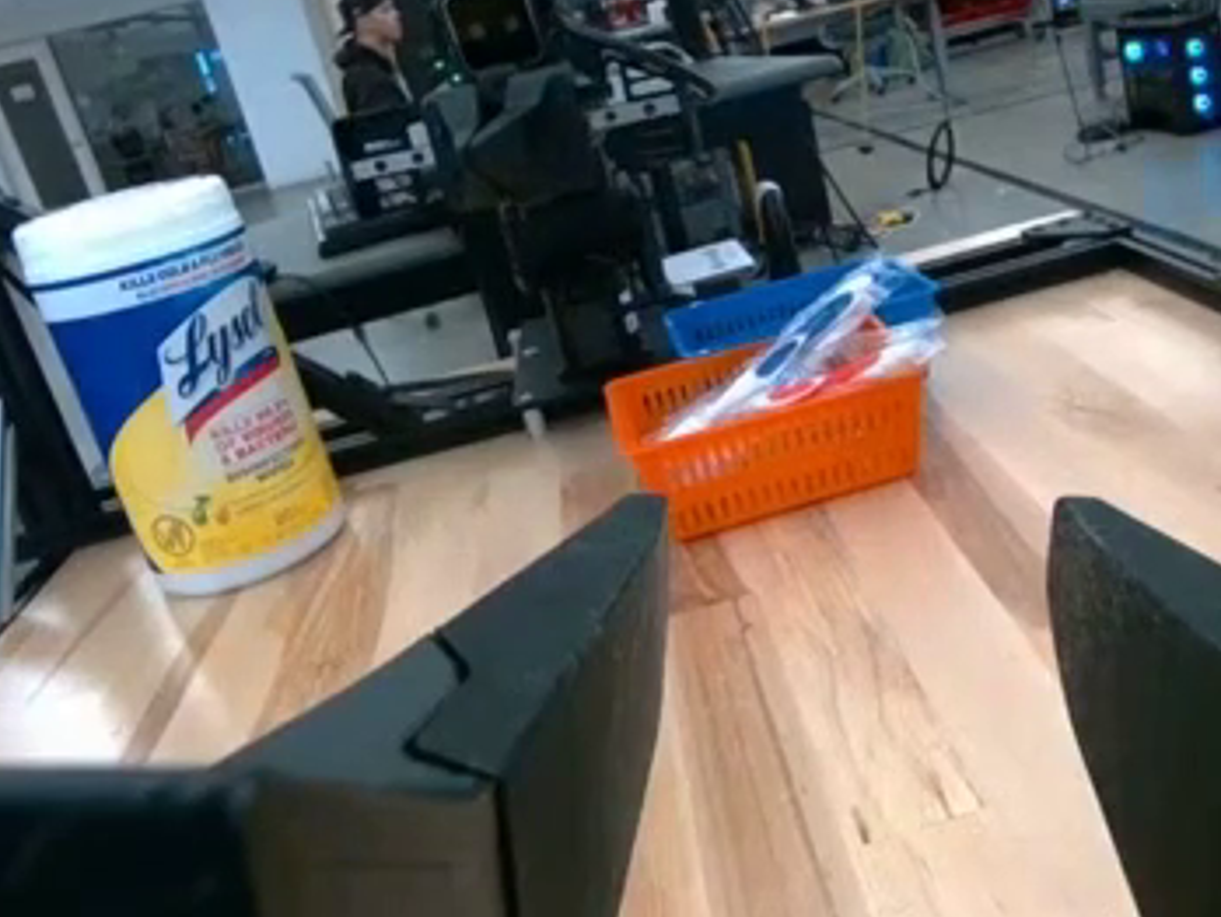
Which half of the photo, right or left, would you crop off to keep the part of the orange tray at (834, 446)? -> Left.
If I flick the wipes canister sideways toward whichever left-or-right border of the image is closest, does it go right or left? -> Left.
